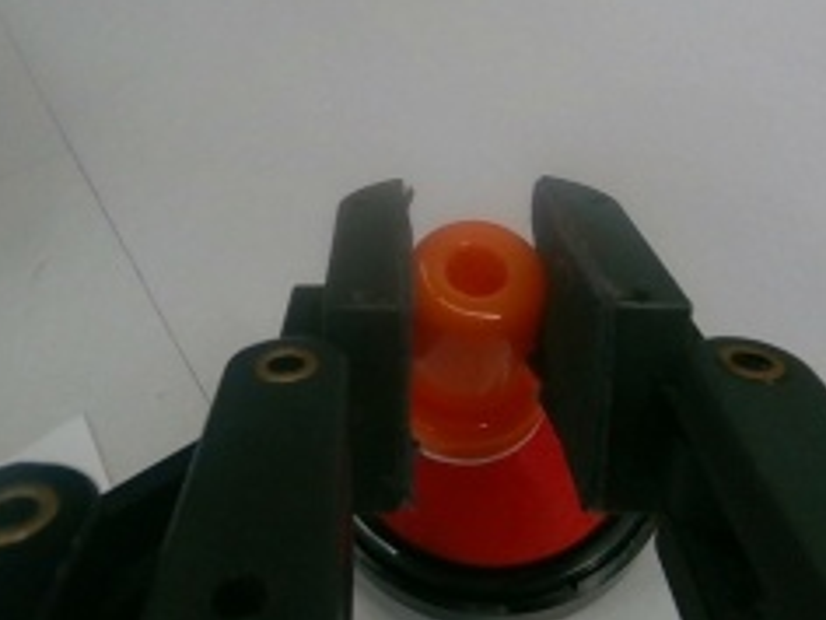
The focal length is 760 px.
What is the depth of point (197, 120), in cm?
22.7
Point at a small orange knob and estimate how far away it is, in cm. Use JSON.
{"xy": [481, 278], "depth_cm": 9.7}
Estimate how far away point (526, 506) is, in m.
0.131
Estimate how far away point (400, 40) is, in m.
0.246
